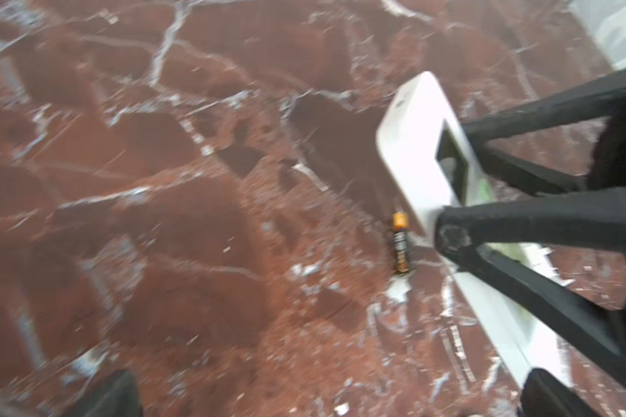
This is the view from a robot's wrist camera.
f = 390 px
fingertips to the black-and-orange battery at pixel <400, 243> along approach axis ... 15.7 centimeters
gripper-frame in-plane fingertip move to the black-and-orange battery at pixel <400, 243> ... 5.1 centimeters right, 7.5 centimeters down
